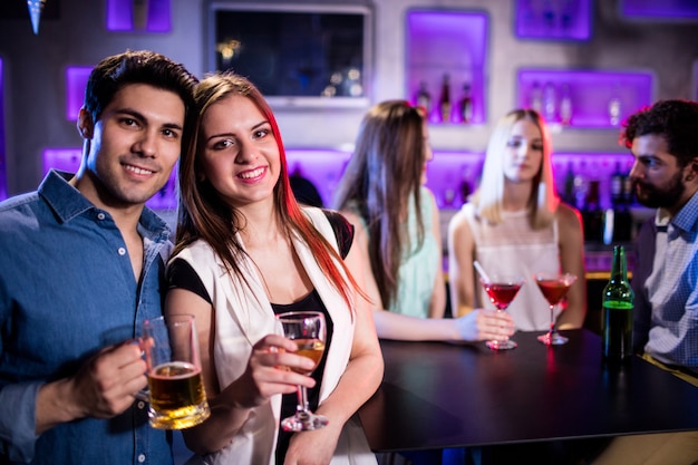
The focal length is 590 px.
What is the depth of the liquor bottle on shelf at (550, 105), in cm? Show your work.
Endpoints: (551, 82), (549, 122)
True size ≈ 30.3 cm
Size in the image = √((551 − 549)² + (122 − 82)²) = 40 px
Distance from the camera = focal length × true size ÷ size in the image = 590 × 30.3 ÷ 40 = 446.9 cm
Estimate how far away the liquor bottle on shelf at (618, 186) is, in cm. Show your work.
Endpoints: (617, 162), (617, 205)
True size ≈ 33.3 cm
Size in the image = 205 − 162 = 43 px
Distance from the camera = focal length × true size ÷ size in the image = 590 × 33.3 ÷ 43 = 456.9 cm
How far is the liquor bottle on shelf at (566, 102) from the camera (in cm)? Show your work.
Endpoints: (566, 83), (565, 126)
True size ≈ 33.2 cm
Size in the image = √((566 − 565)² + (126 − 83)²) = 43 px
Distance from the camera = focal length × true size ÷ size in the image = 590 × 33.2 ÷ 43 = 455.5 cm
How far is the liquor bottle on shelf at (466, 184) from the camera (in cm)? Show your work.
Endpoints: (464, 164), (464, 203)
True size ≈ 30.5 cm
Size in the image = 203 − 164 = 39 px
Distance from the camera = focal length × true size ÷ size in the image = 590 × 30.5 ÷ 39 = 461.4 cm
